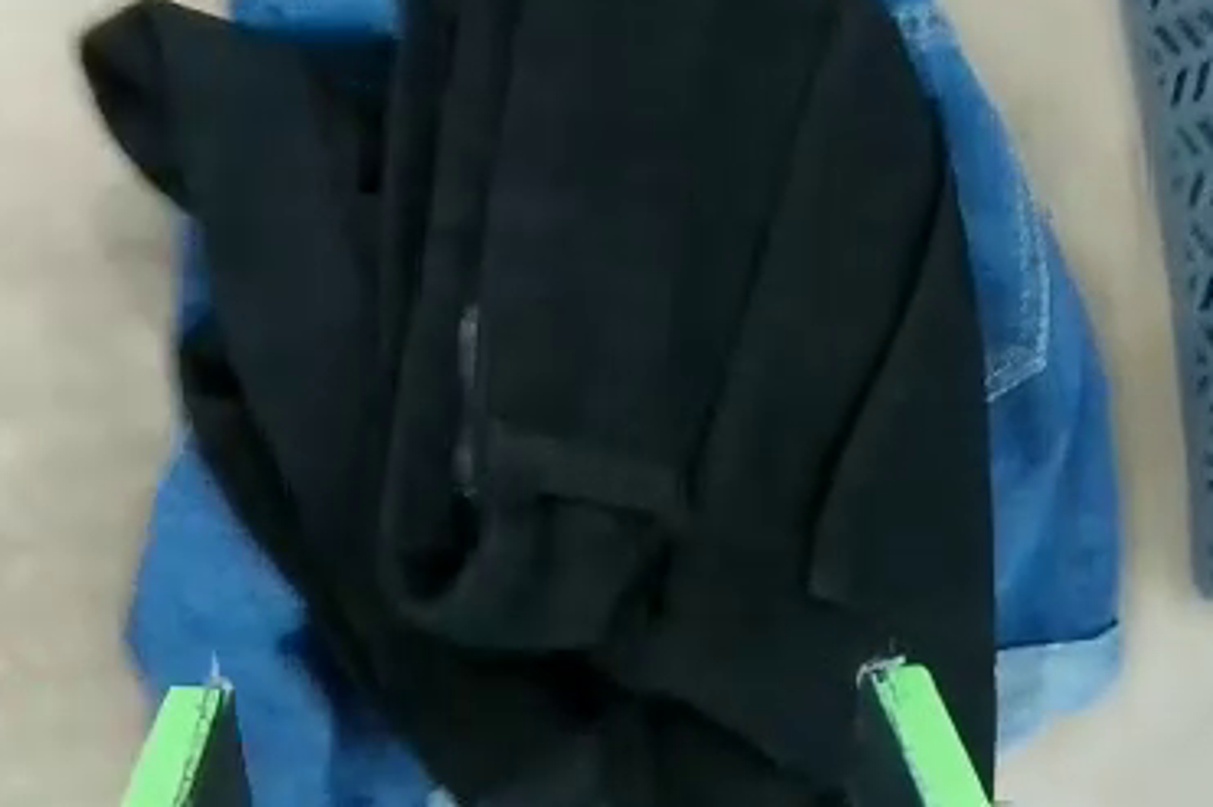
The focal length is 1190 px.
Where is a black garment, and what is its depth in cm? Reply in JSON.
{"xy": [583, 364], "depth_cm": 22.9}
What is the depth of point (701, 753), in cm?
25.9
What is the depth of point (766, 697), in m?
0.253
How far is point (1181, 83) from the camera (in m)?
0.343
